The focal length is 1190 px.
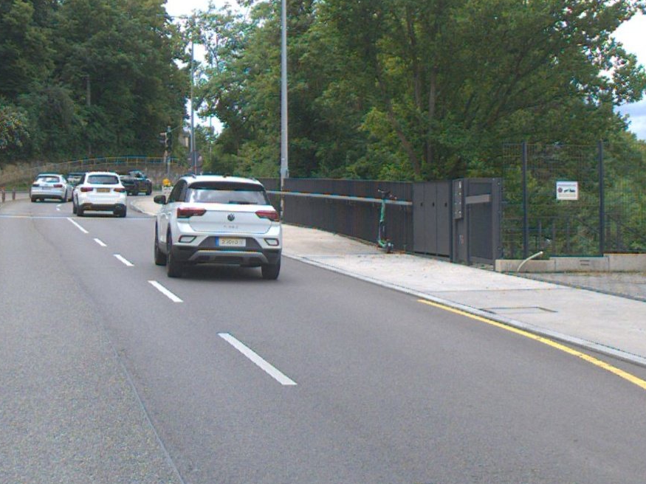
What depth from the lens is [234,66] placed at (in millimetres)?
63353

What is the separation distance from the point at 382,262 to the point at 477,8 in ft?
17.7

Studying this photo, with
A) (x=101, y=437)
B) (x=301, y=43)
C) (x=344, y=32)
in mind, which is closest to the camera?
(x=101, y=437)

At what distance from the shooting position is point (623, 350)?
38.2 feet

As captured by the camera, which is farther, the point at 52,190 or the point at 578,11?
the point at 52,190

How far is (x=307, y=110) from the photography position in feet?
148

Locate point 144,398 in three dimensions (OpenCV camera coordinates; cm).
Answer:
(-124, 103, 826)

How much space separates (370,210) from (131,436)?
20966mm

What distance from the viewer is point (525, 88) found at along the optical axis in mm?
27043

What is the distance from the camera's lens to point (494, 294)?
1674 cm

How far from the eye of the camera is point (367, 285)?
60.2ft

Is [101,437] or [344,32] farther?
[344,32]

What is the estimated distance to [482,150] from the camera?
94.6 feet

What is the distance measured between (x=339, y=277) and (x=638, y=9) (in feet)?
28.5

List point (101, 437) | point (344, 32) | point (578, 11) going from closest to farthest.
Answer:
point (101, 437), point (578, 11), point (344, 32)

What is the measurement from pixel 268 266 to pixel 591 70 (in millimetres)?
10885

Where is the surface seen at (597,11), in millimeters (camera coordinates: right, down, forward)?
(5873, -4723, 25794)

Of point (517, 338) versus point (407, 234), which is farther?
point (407, 234)

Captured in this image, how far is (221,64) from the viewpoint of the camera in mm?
62830

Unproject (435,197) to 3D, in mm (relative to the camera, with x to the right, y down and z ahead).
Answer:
(2215, -856, 23882)

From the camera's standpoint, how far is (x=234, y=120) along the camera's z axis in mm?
64062

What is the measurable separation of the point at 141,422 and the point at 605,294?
34.6ft

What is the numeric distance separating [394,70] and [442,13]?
16.3 feet
